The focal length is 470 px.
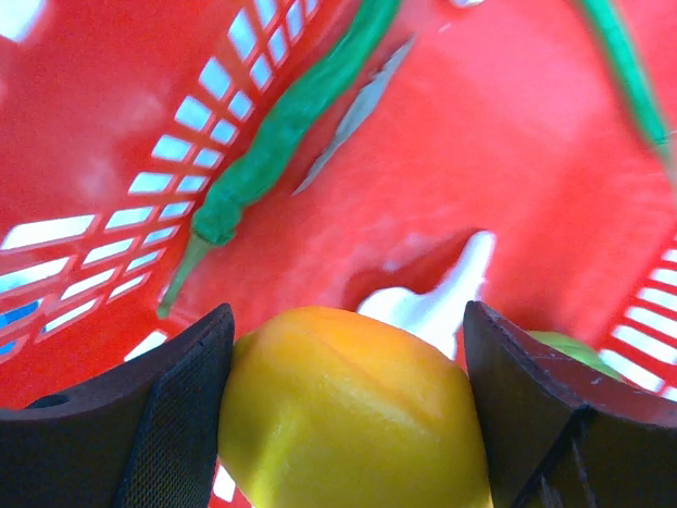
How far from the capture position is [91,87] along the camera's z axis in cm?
11.2

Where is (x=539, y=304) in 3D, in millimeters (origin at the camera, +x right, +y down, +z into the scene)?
(127, 32, 293)

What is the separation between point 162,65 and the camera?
0.134 metres

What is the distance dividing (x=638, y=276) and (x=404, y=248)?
0.156 metres

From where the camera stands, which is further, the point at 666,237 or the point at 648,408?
the point at 666,237

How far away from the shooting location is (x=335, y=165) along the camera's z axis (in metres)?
0.265

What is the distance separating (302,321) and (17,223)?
0.250 ft

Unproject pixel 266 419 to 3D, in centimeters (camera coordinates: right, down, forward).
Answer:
(-1.7, 3.9, 11.2)

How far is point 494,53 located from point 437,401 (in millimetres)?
225

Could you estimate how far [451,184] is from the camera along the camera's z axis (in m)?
0.275

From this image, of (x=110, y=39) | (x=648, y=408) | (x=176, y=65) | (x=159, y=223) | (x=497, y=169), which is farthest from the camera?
(x=497, y=169)

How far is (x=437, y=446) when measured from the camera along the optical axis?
106mm

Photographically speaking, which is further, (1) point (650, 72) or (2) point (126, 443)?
(1) point (650, 72)

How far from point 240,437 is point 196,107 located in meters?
0.116

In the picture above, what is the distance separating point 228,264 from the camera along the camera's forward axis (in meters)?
0.266

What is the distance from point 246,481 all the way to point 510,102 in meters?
0.246

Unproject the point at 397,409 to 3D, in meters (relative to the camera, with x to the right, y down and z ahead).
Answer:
(0.014, 0.036, 0.108)

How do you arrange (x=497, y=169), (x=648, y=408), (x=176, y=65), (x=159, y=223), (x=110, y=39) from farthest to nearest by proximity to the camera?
(x=497, y=169), (x=159, y=223), (x=176, y=65), (x=110, y=39), (x=648, y=408)

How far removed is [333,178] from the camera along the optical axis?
266 millimetres

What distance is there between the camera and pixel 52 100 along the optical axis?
0.339 feet

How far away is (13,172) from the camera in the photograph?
107 mm

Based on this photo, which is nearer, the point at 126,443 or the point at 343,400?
the point at 126,443

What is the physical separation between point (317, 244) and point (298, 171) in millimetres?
42
